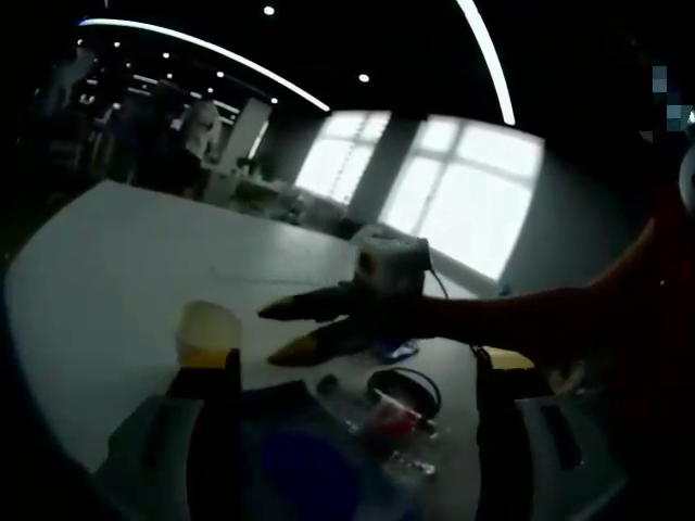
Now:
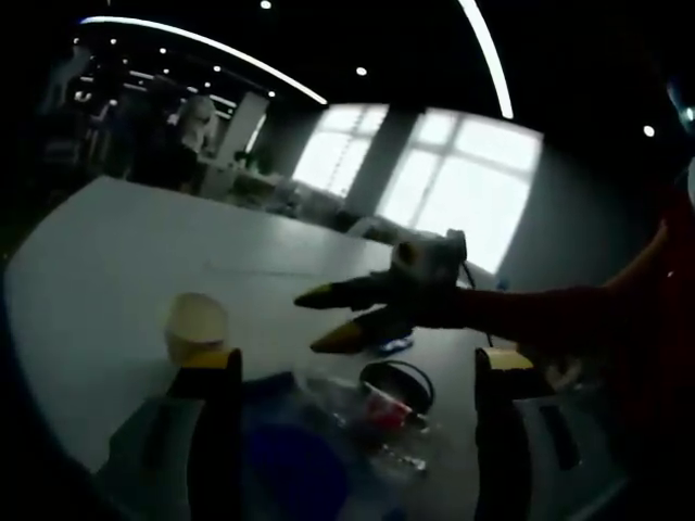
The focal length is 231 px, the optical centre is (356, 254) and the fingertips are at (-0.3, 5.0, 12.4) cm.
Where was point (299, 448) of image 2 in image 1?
[311, 455]
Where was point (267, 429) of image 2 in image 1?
[279, 436]
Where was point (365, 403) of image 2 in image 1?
[375, 410]
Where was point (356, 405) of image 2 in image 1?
[366, 412]
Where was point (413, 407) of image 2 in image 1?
[422, 413]
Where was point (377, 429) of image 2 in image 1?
[388, 435]
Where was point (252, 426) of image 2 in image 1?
[264, 432]
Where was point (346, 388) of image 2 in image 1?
[355, 395]
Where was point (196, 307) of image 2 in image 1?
[209, 315]
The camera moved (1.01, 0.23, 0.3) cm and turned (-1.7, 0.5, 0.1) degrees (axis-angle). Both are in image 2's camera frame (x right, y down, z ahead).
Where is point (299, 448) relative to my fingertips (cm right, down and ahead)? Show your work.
Match in image 1: (311, 455)
Lens distortion: too large to triangulate
Estimated depth ≈ 14.7 cm
Right of the camera ≈ -5.2 cm
Down from the camera ≈ 17.5 cm
From the fingertips = (right, down, depth) − fingertips = (-5.2, 17.5, 14.7) − (-0.3, 5.0, 12.4) = (-4.9, 12.5, 2.3) cm
Between the fingers? no
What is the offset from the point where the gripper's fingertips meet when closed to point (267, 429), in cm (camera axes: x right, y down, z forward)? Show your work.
Match in image 1: (279, 436)
Lens distortion: too large to triangulate
Estimated depth ≈ 15.4 cm
Right of the camera ≈ -8.2 cm
Down from the camera ≈ 16.1 cm
From the fingertips = (right, down, depth) − fingertips = (-8.2, 16.1, 15.4) − (-0.3, 5.0, 12.4) = (-7.9, 11.1, 3.0) cm
Between the fingers? no
